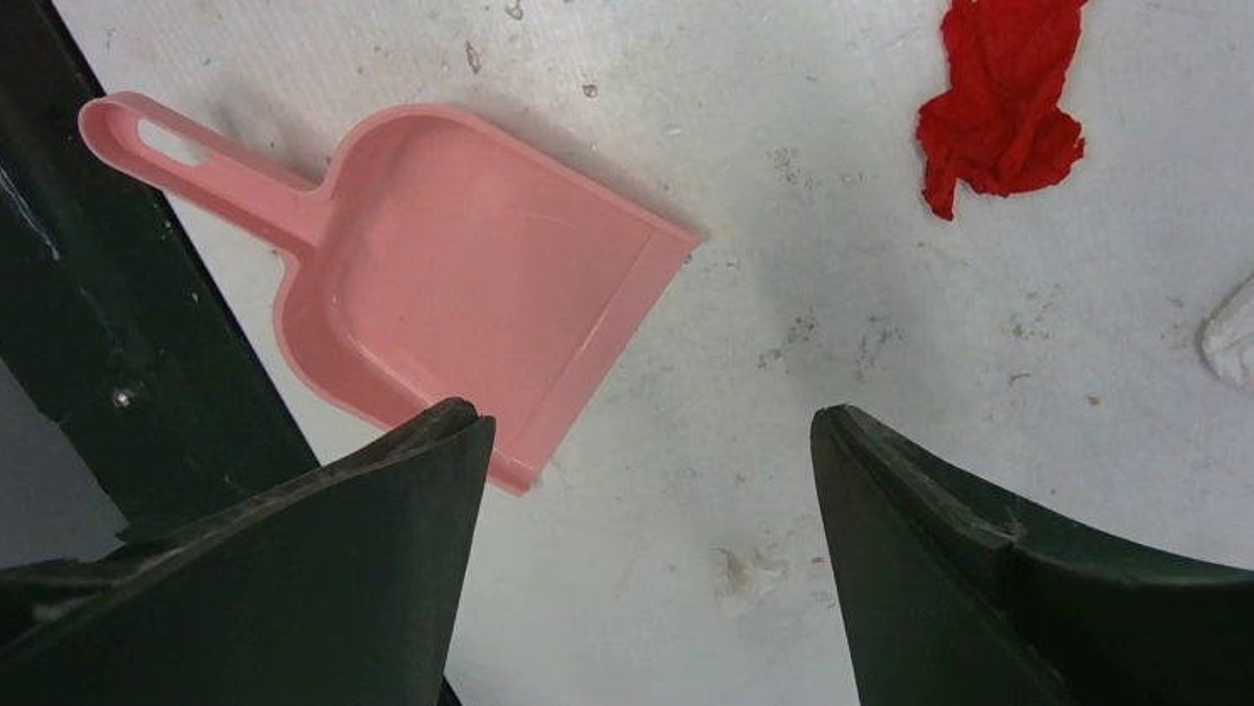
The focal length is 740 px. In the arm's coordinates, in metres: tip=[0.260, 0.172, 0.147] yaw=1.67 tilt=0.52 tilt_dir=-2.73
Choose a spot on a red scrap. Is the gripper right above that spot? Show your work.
Red scrap: at (996, 134)
Spot straight below the gripper: (715, 235)
Offset right in the image ≈ 0.092 m
Offset up in the image ≈ 0.042 m
Image right, in the arm's axes = (cos(yaw), sin(yaw)) = (cos(1.67), sin(1.67)) = (-0.099, 0.995)
Image up, in the arm's axes = (-sin(yaw), cos(yaw)) = (-0.995, -0.099)
Move = offset right × image right + offset up × image up = 0.092 × (-0.099, 0.995) + 0.042 × (-0.995, -0.099) = (-0.051, 0.087) m
New position = tip + move = (0.260, 0.172) + (-0.051, 0.087) = (0.209, 0.259) m
Length of the move = √((-0.051)² + 0.087²) = 0.101 m
Lined up (within 0.02 m)? 0.101 ≥ 0.02, so no
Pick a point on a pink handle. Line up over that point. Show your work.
Pink handle: at (242, 188)
Spot straight below the gripper: (715, 235)
Offset right in the image ≈ -0.172 m
Offset up in the image ≈ 0.018 m
Image right, in the arm's axes = (cos(yaw), sin(yaw)) = (cos(1.67), sin(1.67)) = (-0.099, 0.995)
Image up, in the arm's axes = (-sin(yaw), cos(yaw)) = (-0.995, -0.099)
Move = offset right × image right + offset up × image up = -0.172 × (-0.099, 0.995) + 0.018 × (-0.995, -0.099) = (-0.001, -0.173) m
New position = tip + move = (0.260, 0.172) + (-0.001, -0.173) = (0.259, -0.001) m
Length of the move = √((-0.001)² + (-0.173)²) = 0.173 m
Already lined up (within 0.02 m)? 0.173 ≥ 0.02, so no
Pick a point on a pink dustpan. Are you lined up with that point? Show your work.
Pink dustpan: at (480, 272)
Spot straight below the gripper: (715, 235)
Offset right in the image ≈ -0.095 m
Offset up in the image ≈ -0.020 m
Image right, in the arm's axes = (cos(yaw), sin(yaw)) = (cos(1.67), sin(1.67)) = (-0.099, 0.995)
Image up, in the arm's axes = (-sin(yaw), cos(yaw)) = (-0.995, -0.099)
Move = offset right × image right + offset up × image up = -0.095 × (-0.099, 0.995) + (-0.020) × (-0.995, -0.099) = (0.029, -0.093) m
New position = tip + move = (0.260, 0.172) + (0.029, -0.093) = (0.289, 0.079) m
Length of the move = √(0.029² + (-0.093)²) = 0.097 m
Lined up (within 0.02 m)? 0.097 ≥ 0.02, so no
